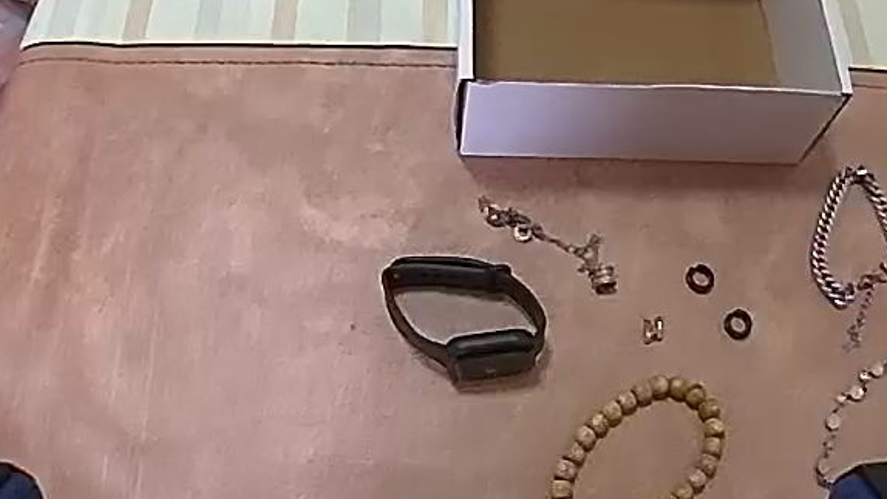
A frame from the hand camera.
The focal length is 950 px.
Q1. Is the white cardboard box at pixel <632, 27> closer to the image's left edge than to its right edge?
A1. no

Q2. Which side, left or right, should the arm veer to avoid clipping the white cardboard box at pixel <632, 27>?
A2. left

